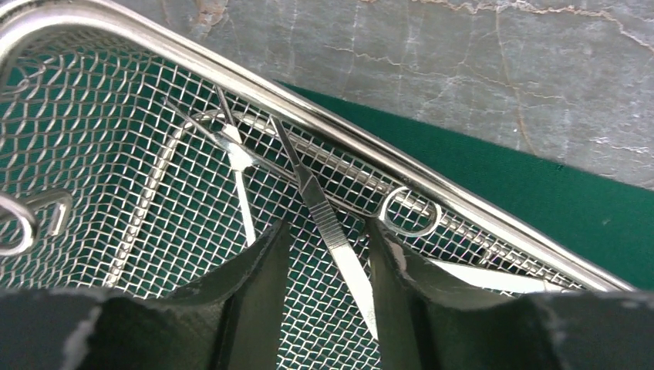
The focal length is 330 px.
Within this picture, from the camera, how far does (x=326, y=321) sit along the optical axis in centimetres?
17.0

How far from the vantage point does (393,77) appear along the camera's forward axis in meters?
0.144

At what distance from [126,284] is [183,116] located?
89 millimetres

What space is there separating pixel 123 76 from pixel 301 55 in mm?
68

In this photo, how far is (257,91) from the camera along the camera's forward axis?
0.289 ft

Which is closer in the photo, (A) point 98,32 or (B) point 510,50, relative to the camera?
(A) point 98,32

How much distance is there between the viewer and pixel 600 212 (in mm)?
164

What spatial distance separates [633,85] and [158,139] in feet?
0.698

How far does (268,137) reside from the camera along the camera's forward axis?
0.144 metres

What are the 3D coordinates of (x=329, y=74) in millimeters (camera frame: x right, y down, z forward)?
(-1, -47, 142)

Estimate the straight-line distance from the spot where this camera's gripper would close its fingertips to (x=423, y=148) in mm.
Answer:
56

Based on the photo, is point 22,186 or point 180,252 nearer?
point 22,186

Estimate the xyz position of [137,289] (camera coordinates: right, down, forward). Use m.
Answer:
(-0.094, 0.050, 0.160)

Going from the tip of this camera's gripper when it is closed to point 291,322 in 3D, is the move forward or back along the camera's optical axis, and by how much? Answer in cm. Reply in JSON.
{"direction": "forward", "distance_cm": 2.1}

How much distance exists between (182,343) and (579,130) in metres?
0.180

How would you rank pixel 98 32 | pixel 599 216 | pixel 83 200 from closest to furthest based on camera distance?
pixel 98 32
pixel 83 200
pixel 599 216

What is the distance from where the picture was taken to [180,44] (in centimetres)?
8.1

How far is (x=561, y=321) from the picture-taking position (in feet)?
0.104

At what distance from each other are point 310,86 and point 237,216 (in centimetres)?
6.7

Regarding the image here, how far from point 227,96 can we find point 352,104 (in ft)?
0.171

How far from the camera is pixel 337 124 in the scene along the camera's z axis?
9.3 cm

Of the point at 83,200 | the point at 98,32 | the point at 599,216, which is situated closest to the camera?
the point at 98,32

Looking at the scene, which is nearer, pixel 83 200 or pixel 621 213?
pixel 83 200

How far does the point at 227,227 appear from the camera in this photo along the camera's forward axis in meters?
0.153

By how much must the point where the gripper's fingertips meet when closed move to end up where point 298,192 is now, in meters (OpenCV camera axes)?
(-0.014, -0.016, 0.002)

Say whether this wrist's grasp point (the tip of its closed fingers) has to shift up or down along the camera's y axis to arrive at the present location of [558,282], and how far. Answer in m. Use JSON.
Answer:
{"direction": "down", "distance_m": 0.031}

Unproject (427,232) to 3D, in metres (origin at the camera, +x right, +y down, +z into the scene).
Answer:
(0.044, 0.022, 0.155)
